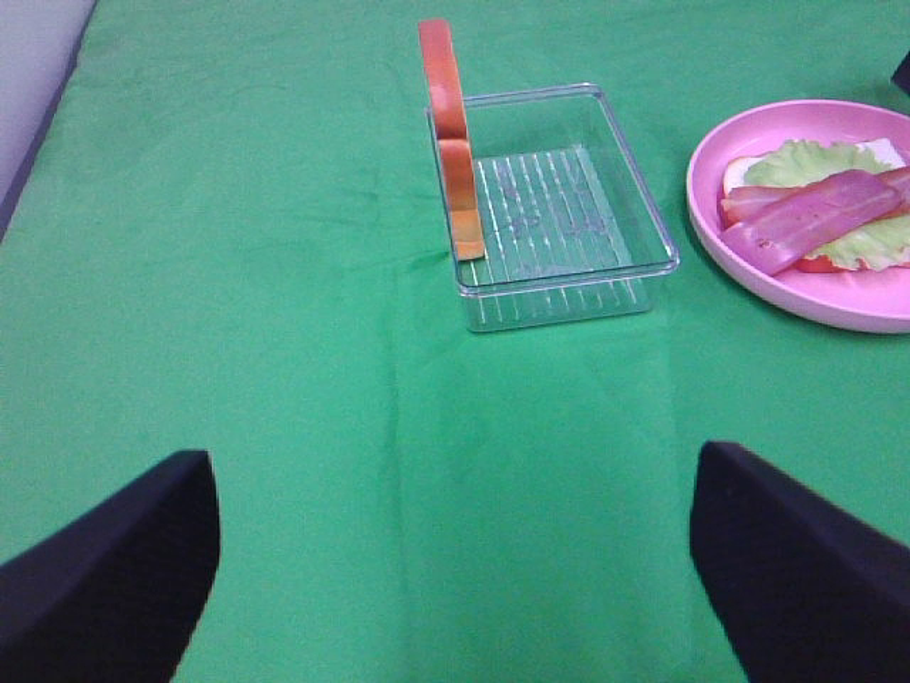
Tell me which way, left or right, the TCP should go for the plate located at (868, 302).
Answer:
right
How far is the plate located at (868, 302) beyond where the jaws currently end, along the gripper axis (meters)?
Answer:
approximately 0.308 m
